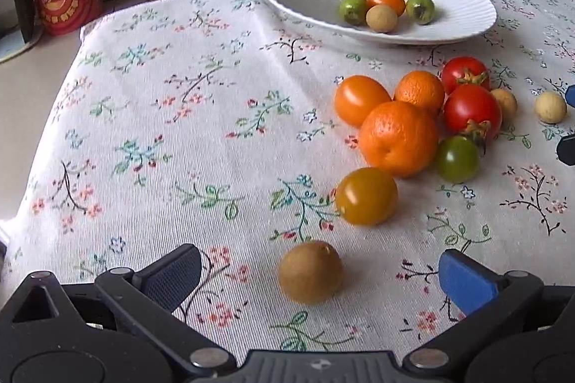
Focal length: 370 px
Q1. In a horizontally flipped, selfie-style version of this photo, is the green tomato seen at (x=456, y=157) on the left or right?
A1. left

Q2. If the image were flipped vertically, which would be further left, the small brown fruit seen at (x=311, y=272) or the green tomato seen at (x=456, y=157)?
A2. the small brown fruit

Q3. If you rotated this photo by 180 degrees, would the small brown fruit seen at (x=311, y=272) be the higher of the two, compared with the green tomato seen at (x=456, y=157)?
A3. yes

